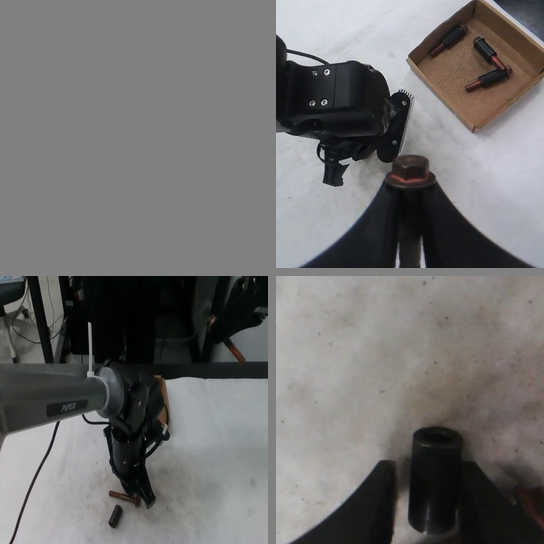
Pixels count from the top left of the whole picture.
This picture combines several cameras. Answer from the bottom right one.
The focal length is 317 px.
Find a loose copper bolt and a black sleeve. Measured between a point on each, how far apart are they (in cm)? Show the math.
Loose copper bolt: pixel (537, 506), depth ≈ 10.9 cm
Black sleeve: pixel (434, 488), depth ≈ 10.8 cm
Gap in the image plane ≈ 3.5 cm
Depth gap = 10.9 - 10.8 = 0.1 cm
Straight-line distance = √(gap in the image plane² + depth gap²) = √(3.5² + 0.1²) = 3.5 cm
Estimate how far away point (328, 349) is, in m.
0.117
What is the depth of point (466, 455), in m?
0.122
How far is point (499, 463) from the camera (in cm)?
12.1
